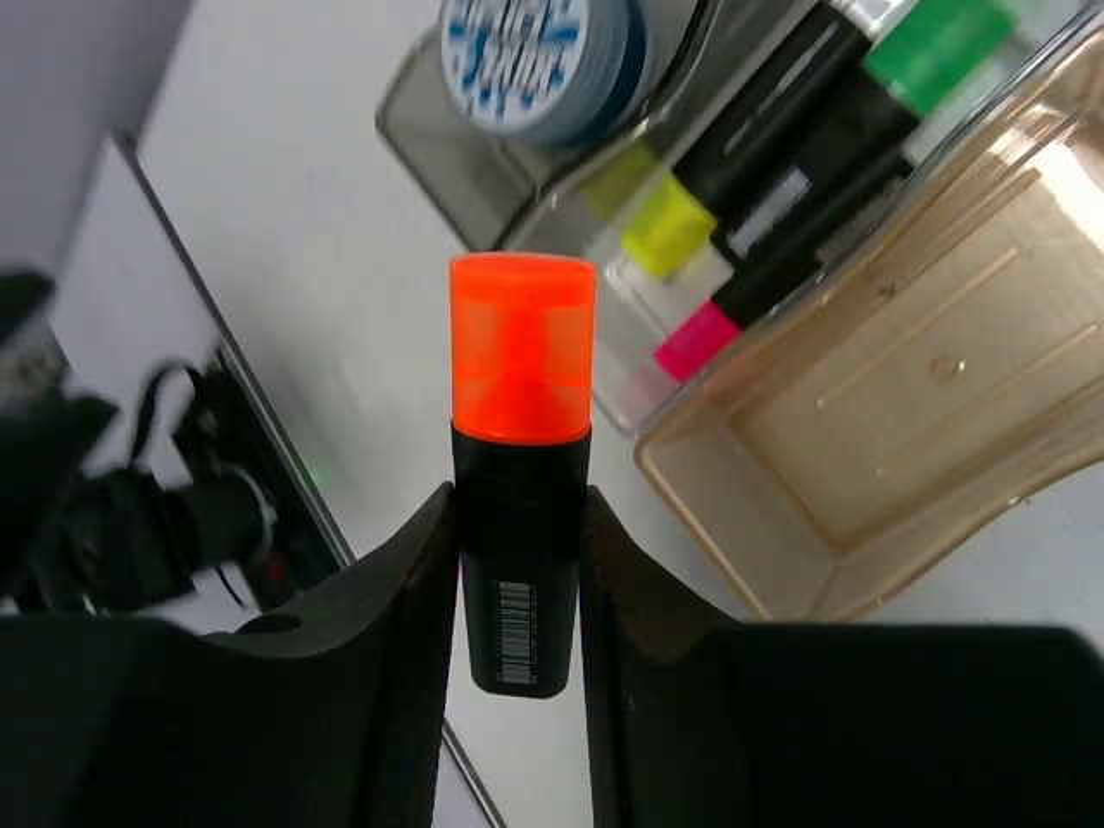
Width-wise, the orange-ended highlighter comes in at 2.5 cm.
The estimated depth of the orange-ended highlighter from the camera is 11.5 cm.
